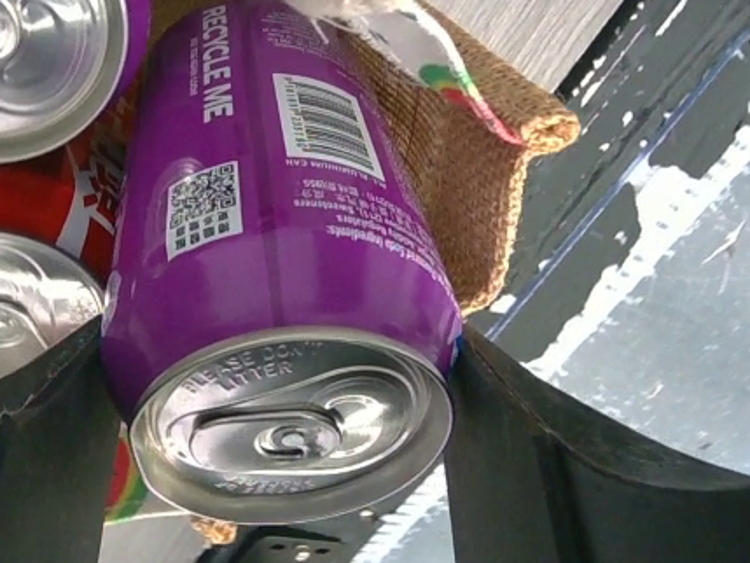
Does a 130 millimetres opening suffice to grasp the purple can at 284,319 across its width? (Y/N) Y
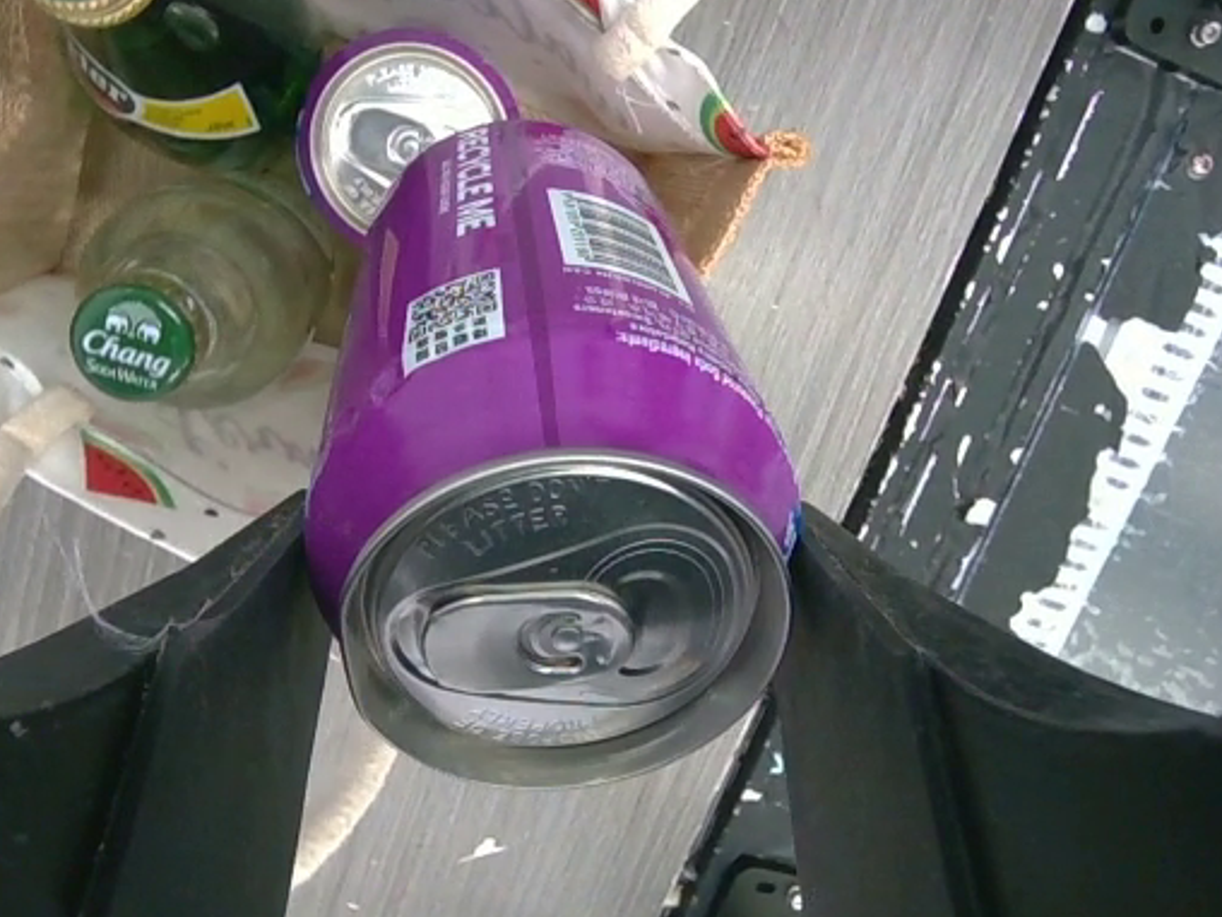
Does a 10 millimetres opening suffice to grasp the green cap at 131,340 across its width? (Y/N) N
